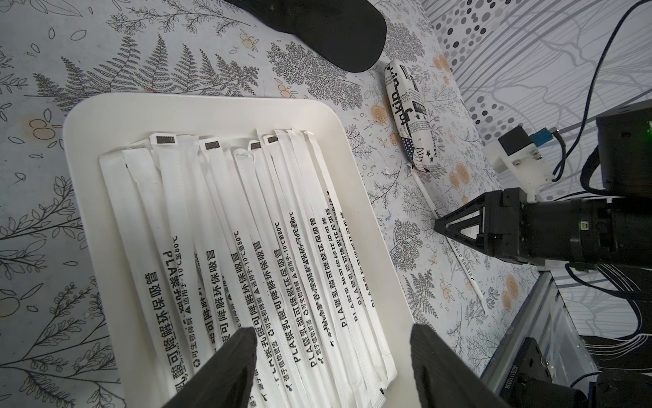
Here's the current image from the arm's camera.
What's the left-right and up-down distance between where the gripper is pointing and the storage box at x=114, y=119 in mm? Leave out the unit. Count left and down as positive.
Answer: (130, -69)
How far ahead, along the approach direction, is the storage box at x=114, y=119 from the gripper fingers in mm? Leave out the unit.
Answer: 83
